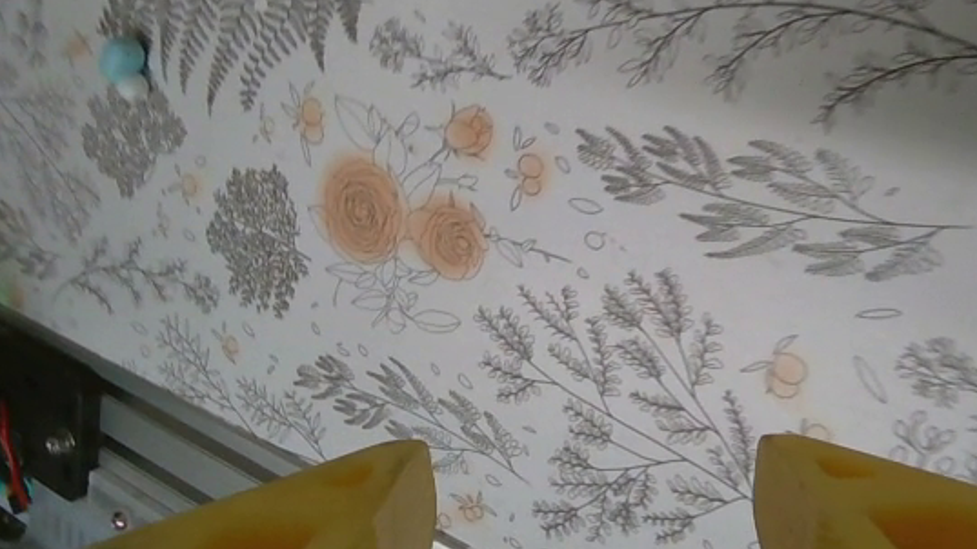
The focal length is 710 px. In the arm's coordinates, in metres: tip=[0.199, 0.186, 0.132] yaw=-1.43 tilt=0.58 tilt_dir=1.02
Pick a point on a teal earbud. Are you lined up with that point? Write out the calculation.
Teal earbud: pixel (124, 60)
Going straight down, the gripper lands at: (781, 291)
Offset right in the image: about -0.272 m
Offset up in the image: about 0.082 m
Image right, in the arm's axes = (cos(yaw), sin(yaw)) = (cos(-1.43), sin(-1.43)) = (0.140, -0.990)
Image up, in the arm's axes = (-sin(yaw), cos(yaw)) = (0.990, 0.140)
Move = offset right * image right + offset up * image up = -0.272 * (0.140, -0.990) + 0.082 * (0.990, 0.140) = (0.043, 0.281) m
Goal = tip + move = (0.199, 0.186) + (0.043, 0.281) = (0.242, 0.467) m
Distance to move = sqrt(0.043^2 + 0.281^2) = 0.284 m
Lined up (within 0.02 m)? 0.284 >= 0.02, so no
